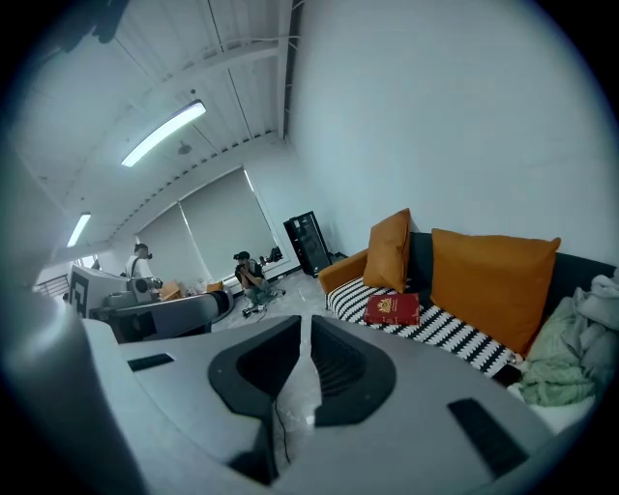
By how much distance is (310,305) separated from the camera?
1733 millimetres

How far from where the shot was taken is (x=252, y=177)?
8.514 feet

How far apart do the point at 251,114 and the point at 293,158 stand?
1104 millimetres

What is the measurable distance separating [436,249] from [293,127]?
8.404 feet

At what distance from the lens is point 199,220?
8.782 feet

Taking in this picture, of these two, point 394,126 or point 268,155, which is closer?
point 394,126

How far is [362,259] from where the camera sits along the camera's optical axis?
1.187 meters

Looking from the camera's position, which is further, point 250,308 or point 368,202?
point 250,308

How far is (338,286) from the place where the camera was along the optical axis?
1179mm

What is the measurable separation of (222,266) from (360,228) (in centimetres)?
284.2

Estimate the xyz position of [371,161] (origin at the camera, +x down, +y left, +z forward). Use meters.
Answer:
(-0.626, -0.456, 0.948)

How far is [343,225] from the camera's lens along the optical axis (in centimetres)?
199.4

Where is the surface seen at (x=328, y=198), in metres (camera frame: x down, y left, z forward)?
(-0.708, -0.270, 2.095)

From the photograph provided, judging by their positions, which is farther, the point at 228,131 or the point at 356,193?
the point at 228,131

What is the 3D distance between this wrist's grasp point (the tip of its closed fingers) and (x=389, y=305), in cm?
74.2

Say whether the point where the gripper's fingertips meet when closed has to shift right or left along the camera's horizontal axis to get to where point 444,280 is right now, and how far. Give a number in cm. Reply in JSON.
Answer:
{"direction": "right", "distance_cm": 59.6}

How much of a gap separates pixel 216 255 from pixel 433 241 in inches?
136.00

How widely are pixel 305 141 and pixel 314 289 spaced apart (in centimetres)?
216.1

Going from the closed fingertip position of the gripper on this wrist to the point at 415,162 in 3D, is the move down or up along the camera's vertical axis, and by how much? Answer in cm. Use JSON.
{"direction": "up", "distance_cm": 50.6}

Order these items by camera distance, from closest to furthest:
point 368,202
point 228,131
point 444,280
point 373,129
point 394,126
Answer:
point 444,280 < point 394,126 < point 373,129 < point 368,202 < point 228,131

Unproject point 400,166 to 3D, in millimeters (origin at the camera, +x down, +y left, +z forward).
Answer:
(-480, -545, 735)

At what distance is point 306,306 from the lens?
5.732 feet

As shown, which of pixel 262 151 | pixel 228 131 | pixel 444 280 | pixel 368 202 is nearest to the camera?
pixel 444 280

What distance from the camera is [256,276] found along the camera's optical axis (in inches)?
84.04

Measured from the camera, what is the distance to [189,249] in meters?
2.716

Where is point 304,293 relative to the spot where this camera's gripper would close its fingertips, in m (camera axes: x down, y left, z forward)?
(0.628, 0.078, 1.965)

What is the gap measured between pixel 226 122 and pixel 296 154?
132.9 centimetres
